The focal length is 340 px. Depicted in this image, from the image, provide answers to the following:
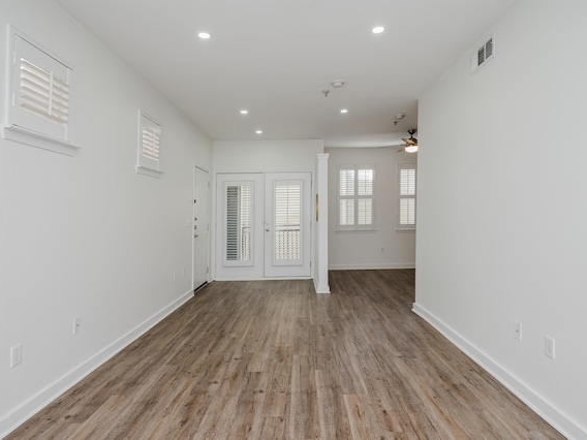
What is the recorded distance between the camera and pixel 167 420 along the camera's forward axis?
80.1 inches

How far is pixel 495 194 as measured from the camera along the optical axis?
101 inches

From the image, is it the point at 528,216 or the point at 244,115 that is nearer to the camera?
the point at 528,216

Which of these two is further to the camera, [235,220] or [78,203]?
[235,220]

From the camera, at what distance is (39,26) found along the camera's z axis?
7.21ft

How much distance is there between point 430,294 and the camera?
3835 millimetres

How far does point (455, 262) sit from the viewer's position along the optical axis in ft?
10.6

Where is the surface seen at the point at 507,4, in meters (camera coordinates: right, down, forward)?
(1.50, -1.50, 2.32)

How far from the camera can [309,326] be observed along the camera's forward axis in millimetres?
3771

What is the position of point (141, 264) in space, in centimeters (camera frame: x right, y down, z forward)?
(-161, 47, 359)

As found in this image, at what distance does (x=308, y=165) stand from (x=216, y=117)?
210cm

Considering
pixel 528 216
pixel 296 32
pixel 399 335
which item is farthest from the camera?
pixel 399 335

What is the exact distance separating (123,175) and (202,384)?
2.03 m

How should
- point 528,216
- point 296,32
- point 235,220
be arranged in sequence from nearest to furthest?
1. point 528,216
2. point 296,32
3. point 235,220

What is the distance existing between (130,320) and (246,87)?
2.75m

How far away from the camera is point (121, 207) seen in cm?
319

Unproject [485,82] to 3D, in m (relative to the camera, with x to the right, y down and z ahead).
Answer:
(1.57, -1.13, 2.73)

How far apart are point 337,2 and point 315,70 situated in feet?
3.51

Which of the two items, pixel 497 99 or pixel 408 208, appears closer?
pixel 497 99

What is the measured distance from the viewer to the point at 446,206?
3405 millimetres

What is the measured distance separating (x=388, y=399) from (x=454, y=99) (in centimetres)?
274

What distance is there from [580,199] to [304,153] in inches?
196

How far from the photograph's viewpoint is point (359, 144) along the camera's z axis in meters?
7.18
